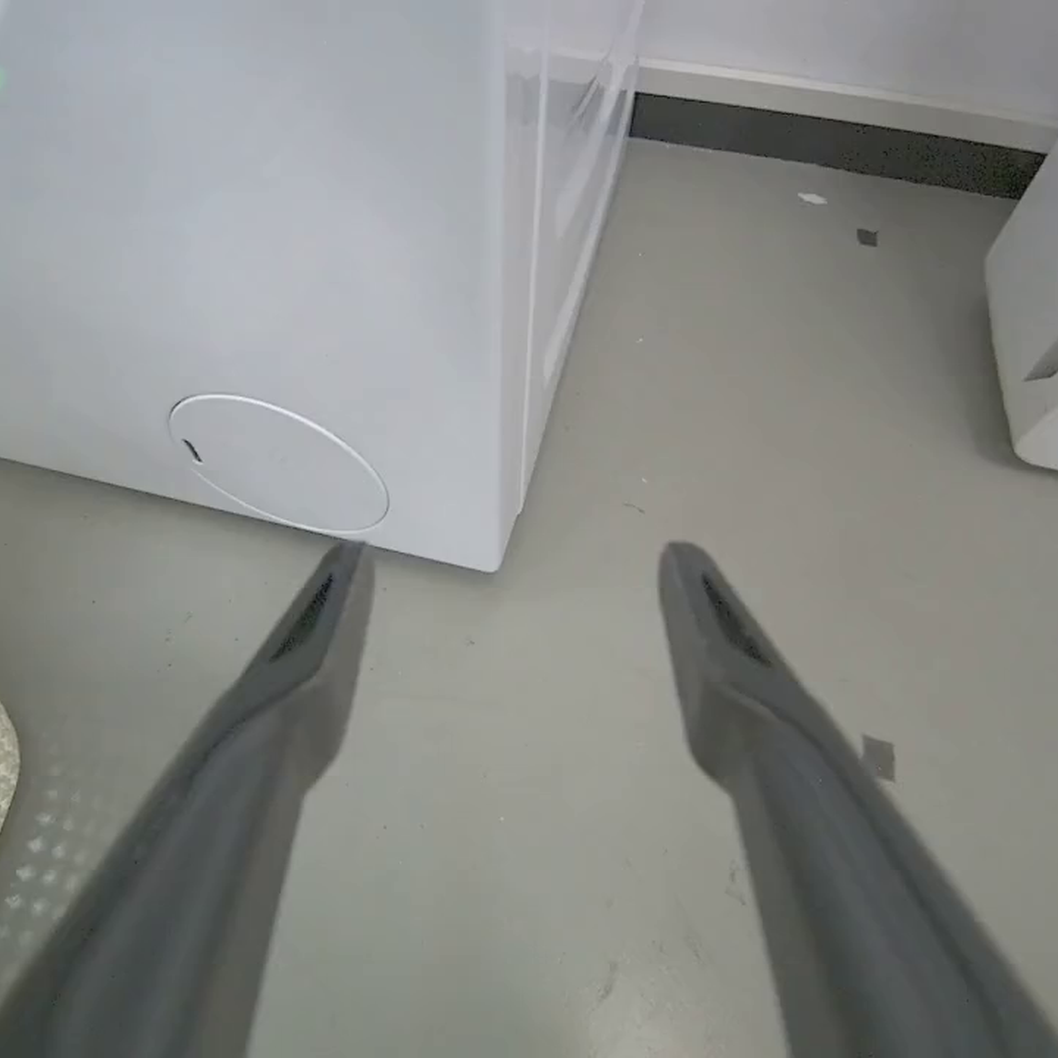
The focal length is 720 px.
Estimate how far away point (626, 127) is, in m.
0.650
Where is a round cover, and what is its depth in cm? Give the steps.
Location: (278, 462)
Opposite edges: (168, 420), (386, 510)
Span in the image = √((386 − 168)² + (510 − 420)²) = 236 px
True span ≈ 11.4 cm
Distance from the camera = focal length × true span / span in the image = 720 × 11.4 / 236 = 34.8 cm
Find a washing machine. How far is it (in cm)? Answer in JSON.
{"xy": [78, 263], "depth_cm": 27.0}
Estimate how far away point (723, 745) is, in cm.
8.4
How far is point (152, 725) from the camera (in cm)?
37.7
